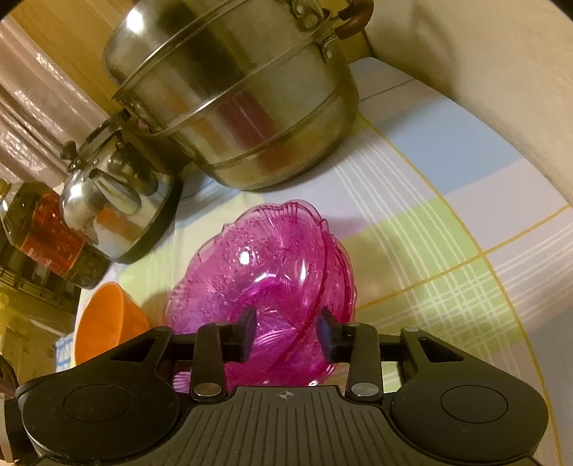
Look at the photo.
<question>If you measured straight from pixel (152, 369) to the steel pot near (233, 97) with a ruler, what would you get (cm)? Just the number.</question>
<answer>24</answer>
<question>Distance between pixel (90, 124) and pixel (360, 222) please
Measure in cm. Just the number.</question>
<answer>159</answer>
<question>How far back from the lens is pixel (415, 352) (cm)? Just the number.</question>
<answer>7</answer>
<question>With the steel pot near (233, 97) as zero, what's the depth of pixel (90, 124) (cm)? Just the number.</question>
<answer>88</answer>
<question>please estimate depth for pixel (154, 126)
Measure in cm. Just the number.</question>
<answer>27</answer>
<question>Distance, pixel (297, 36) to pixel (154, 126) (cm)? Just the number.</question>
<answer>19</answer>
